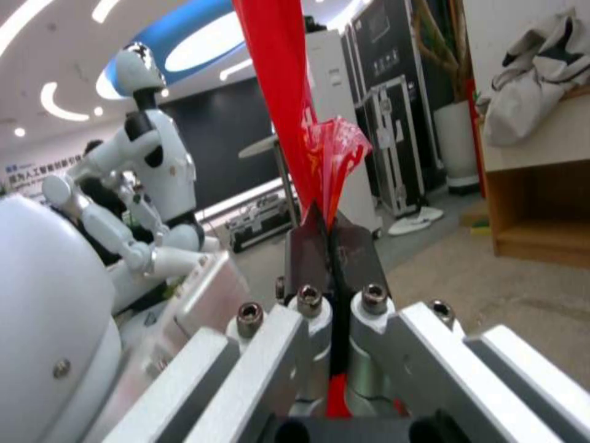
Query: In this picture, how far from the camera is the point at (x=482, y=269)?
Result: 117.0 cm
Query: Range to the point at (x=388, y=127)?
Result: 208.8 cm
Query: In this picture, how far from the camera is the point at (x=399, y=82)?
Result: 206.9 cm
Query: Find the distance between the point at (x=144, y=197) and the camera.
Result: 146.9 cm
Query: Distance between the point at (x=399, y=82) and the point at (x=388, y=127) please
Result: 24.2 cm
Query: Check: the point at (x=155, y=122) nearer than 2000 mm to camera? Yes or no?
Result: yes
